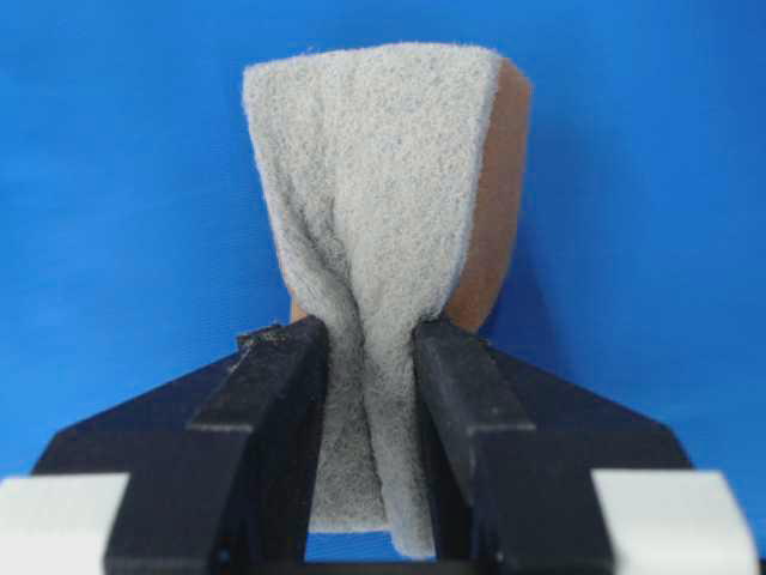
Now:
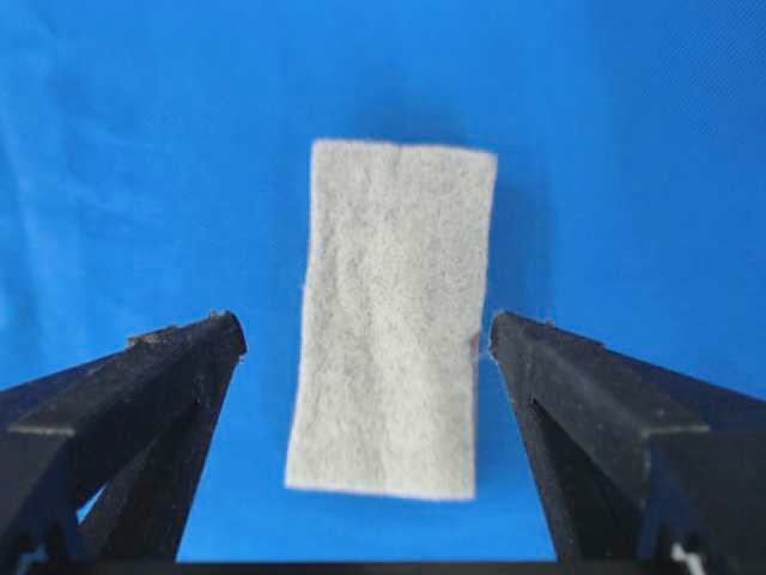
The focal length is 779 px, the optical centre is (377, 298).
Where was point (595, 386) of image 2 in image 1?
on the gripper
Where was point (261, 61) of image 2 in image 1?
out of view
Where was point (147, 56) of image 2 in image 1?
out of view
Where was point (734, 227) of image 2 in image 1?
out of view
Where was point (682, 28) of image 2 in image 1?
out of view
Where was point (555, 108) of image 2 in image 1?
out of view
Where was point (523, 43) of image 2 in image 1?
out of view
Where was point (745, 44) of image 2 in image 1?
out of view
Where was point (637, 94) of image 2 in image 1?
out of view
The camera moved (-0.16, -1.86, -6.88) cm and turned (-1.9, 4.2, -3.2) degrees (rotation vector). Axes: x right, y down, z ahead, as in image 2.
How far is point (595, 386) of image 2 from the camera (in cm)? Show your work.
In image 1: it moves with the camera, so can't triangulate
Depth: about 10.0 cm
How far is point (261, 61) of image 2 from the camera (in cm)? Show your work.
In image 1: out of view, so can't triangulate
Depth: about 25.9 cm
